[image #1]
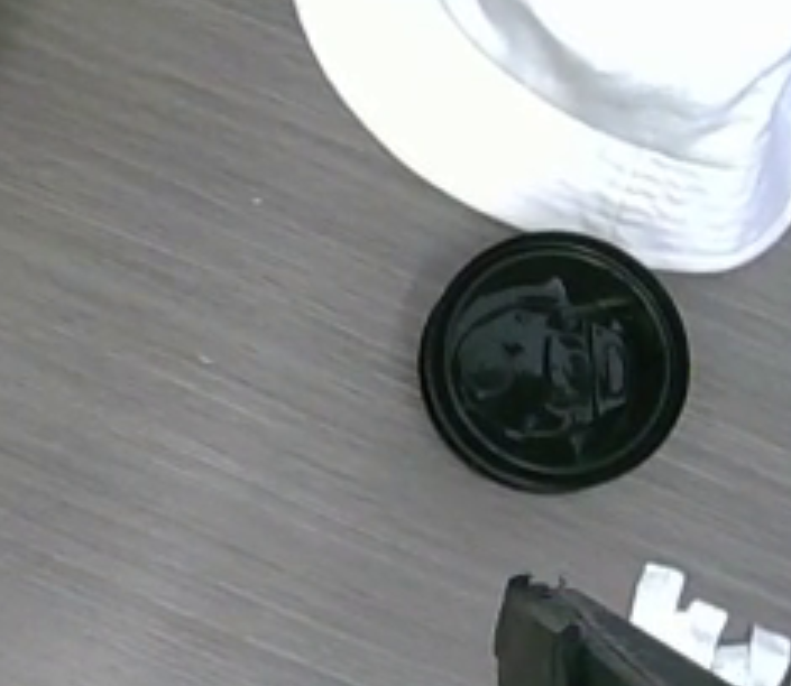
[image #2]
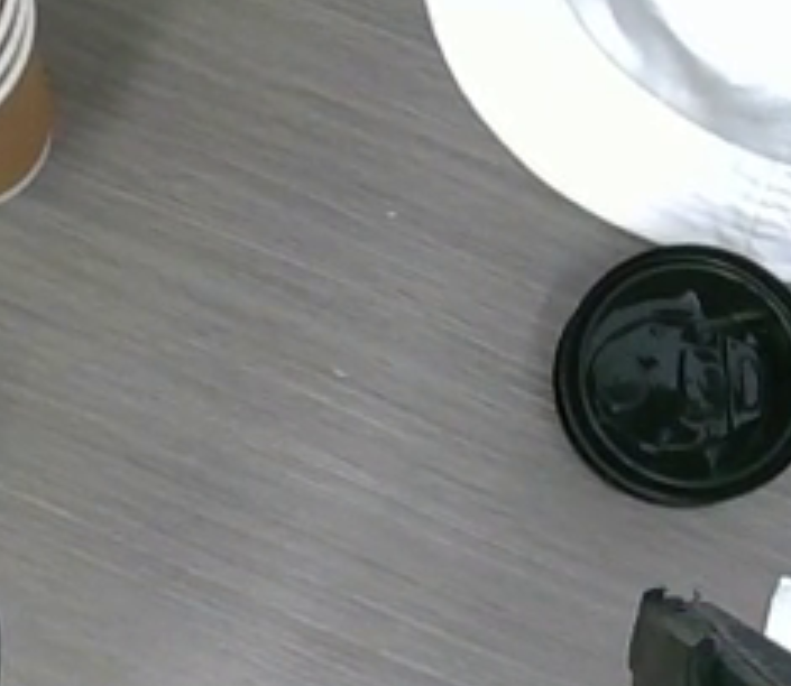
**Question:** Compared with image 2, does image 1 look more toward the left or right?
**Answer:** right

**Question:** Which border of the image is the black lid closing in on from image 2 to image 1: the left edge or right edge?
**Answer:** left edge

